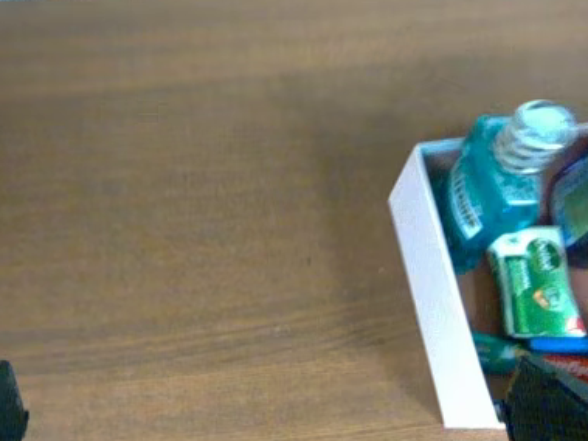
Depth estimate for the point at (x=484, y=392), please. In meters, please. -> about 0.304 m
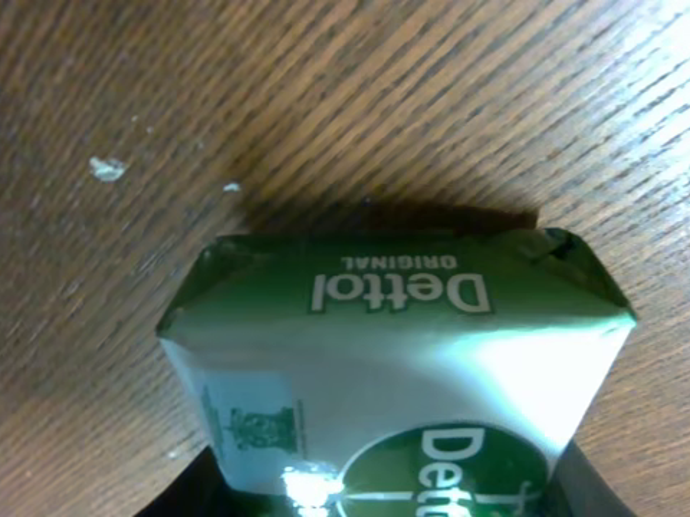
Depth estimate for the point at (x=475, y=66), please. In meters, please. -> about 0.060 m
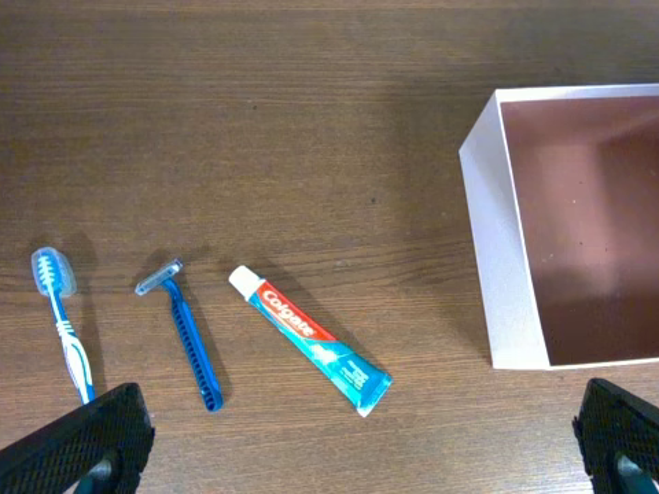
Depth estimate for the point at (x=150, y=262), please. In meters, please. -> about 0.366 m
